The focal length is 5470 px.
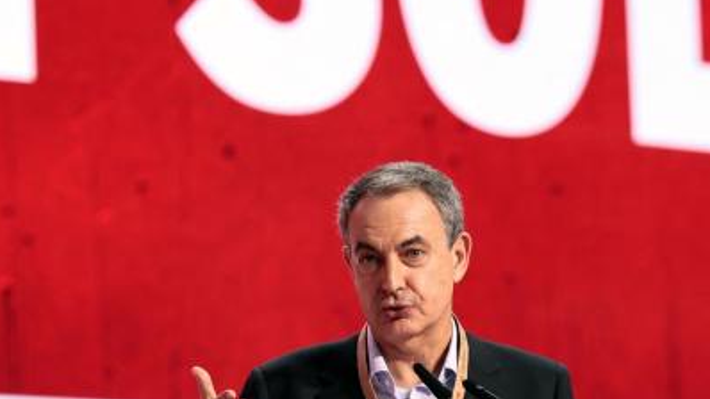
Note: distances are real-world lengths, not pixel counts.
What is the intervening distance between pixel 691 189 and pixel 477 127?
66 centimetres

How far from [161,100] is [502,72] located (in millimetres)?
1046

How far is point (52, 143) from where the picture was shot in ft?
31.2

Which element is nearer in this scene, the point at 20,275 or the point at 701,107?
the point at 20,275

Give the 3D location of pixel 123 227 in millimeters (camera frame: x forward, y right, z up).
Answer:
(9597, -405, -49)

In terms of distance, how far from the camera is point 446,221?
7.95 meters

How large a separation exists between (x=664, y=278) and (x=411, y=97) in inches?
30.2

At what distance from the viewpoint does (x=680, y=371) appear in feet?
35.4

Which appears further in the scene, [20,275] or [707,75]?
[707,75]

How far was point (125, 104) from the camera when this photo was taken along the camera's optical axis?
31.7ft

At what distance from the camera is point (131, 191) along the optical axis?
964 centimetres

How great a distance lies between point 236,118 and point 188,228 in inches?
11.2

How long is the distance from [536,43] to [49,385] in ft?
5.64

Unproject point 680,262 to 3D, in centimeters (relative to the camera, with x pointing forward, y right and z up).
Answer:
(1085, 65, -13)

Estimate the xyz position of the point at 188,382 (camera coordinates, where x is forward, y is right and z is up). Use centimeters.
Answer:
(965, -29, -32)

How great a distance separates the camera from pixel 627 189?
35.4 feet

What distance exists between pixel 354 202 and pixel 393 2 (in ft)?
8.44

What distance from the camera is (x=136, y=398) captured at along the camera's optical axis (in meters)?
9.53

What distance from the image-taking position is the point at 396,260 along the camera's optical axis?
25.5 ft

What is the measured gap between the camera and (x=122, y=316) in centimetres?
957
